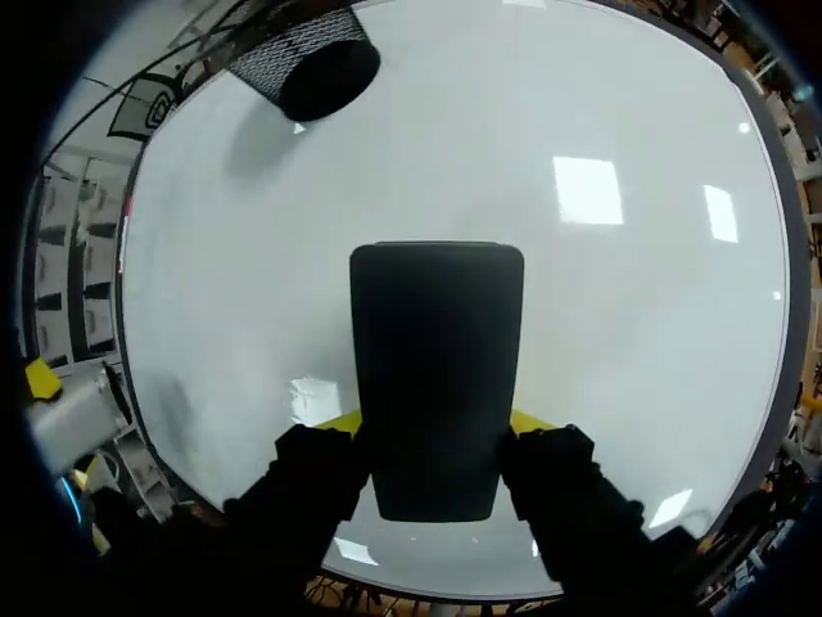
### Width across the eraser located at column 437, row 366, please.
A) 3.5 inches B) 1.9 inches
B

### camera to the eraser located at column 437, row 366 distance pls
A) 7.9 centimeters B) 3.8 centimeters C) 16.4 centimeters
A

